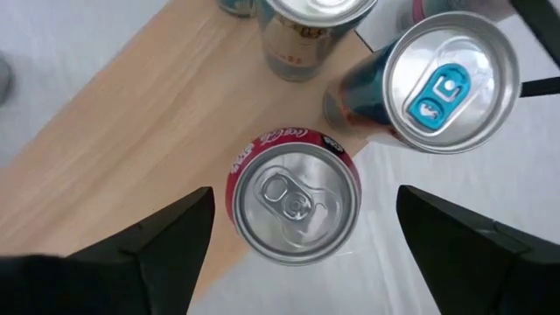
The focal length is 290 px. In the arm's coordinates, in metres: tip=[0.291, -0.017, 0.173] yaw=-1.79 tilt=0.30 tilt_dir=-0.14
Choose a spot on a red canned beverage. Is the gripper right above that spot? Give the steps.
Red canned beverage: at (294, 189)
Going straight down, the gripper lands at: (305, 198)
Offset right in the image: about -0.005 m
Offset up in the image: about 0.004 m
Image right, in the arm's axes = (cos(yaw), sin(yaw)) = (cos(-1.79), sin(-1.79)) = (-0.217, -0.976)
Image up, in the arm's axes = (-sin(yaw), cos(yaw)) = (0.976, -0.217)
Move = offset right * image right + offset up * image up = -0.005 * (-0.217, -0.976) + 0.004 * (0.976, -0.217) = (0.005, 0.004) m
New position = tip + move = (0.291, -0.017) + (0.005, 0.004) = (0.296, -0.013) m
Length of the move = sqrt(0.005^2 + 0.004^2) = 0.006 m
Lined up (within 0.02 m)? 0.006 < 0.02, so yes
